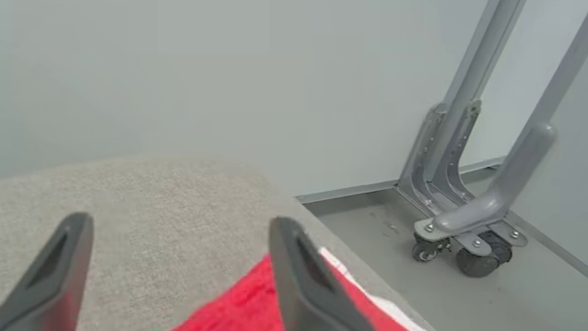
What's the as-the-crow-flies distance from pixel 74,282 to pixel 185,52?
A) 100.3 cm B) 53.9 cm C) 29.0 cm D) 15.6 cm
B)
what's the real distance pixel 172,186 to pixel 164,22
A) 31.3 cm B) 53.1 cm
A)
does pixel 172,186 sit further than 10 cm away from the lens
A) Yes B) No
A)
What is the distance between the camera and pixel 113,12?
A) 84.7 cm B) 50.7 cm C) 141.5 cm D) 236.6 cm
B)
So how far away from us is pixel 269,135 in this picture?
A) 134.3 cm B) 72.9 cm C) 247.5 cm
B)
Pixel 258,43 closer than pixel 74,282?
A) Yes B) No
B)
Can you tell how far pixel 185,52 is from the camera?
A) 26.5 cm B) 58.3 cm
B)
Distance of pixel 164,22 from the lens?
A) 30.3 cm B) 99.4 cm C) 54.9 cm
C)
